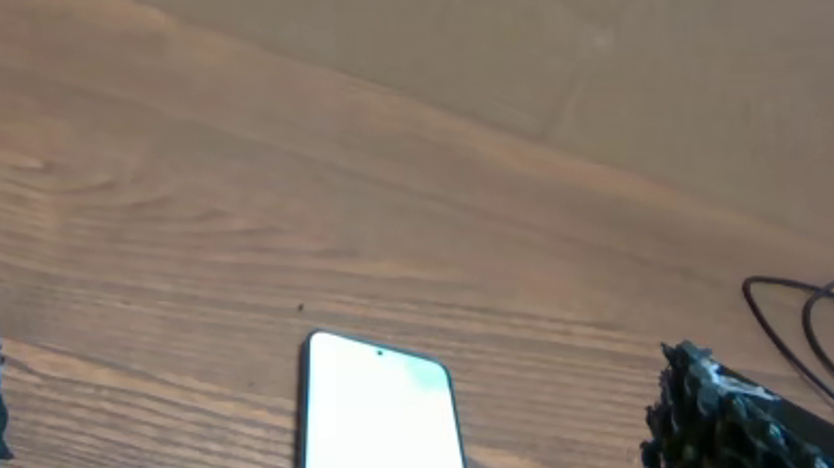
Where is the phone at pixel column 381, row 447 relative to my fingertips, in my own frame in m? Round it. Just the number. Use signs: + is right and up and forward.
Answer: (0.02, -0.17, 0.14)
